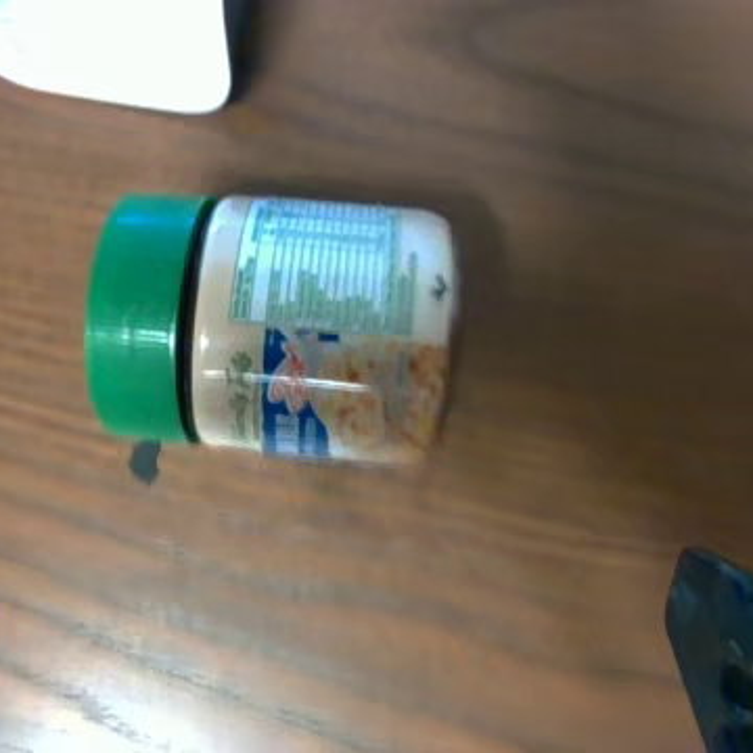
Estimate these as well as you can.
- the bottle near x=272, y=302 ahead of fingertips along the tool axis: 3 in.
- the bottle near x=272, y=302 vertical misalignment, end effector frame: 1 in up.
